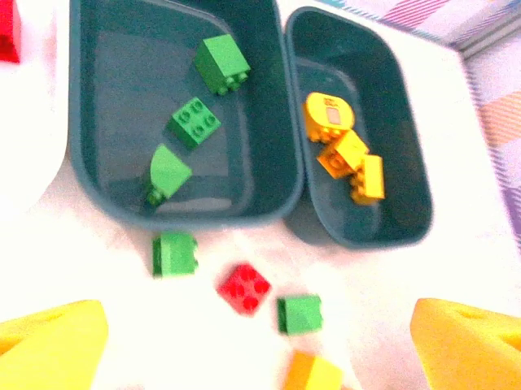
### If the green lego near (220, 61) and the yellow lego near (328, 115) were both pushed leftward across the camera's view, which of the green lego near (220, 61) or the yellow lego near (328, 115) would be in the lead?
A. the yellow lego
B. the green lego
B

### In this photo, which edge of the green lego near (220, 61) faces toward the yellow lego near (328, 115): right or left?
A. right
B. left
A

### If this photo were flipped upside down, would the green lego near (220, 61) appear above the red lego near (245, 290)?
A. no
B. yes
A

